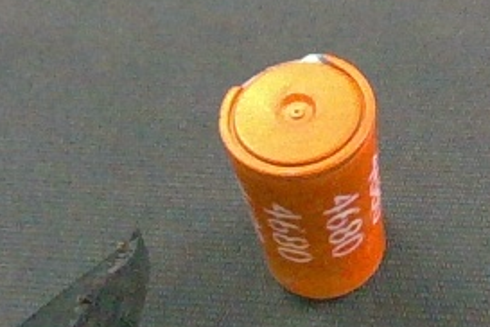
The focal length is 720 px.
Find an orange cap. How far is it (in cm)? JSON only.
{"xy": [304, 180], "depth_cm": 20.0}
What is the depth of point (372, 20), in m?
0.36
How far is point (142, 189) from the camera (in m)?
0.30
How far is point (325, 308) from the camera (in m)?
0.26
